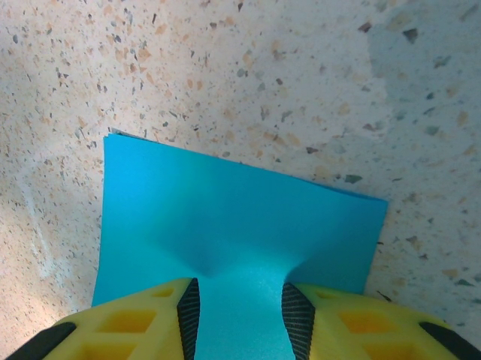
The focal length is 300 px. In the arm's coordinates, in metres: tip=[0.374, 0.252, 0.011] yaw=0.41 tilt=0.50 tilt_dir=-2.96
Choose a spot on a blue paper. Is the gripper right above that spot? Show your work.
Blue paper: at (241, 228)
Going straight down, the gripper lands at: (251, 284)
Error right in the image ≈ -0.003 m
Error up in the image ≈ 0.020 m
Image right, in the arm's axes = (cos(yaw), sin(yaw)) = (cos(0.41), sin(0.41)) = (0.917, 0.399)
Image up, in the arm's axes = (-sin(yaw), cos(yaw)) = (-0.399, 0.917)
Move = error right · image right + error up · image up = -0.003 · (0.917, 0.399) + 0.020 · (-0.399, 0.917) = (-0.011, 0.017) m
Target = tip + move = (0.374, 0.252) + (-0.011, 0.017) = (0.363, 0.269) m
Length of the move = √((-0.011)² + 0.017²) = 0.02025 m
Lined up (within 0.02 m)? 0.02025 ≥ 0.02, so no
